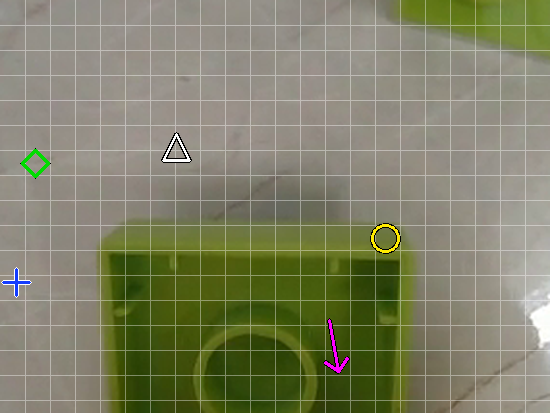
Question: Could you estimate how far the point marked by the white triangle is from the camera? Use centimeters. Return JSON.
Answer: {"estimate_cm": 9.4}

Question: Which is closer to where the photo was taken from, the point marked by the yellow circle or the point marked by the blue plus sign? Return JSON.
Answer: {"estimate": "point marked by the yellow circle"}

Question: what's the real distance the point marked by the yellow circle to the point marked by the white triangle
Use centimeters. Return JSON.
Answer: {"estimate_cm": 3.1}

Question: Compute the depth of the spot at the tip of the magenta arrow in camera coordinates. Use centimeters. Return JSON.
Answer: {"estimate_cm": 8.3}

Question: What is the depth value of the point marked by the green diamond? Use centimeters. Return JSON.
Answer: {"estimate_cm": 9.6}

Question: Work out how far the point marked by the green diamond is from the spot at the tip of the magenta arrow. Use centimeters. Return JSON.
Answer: {"estimate_cm": 4.6}

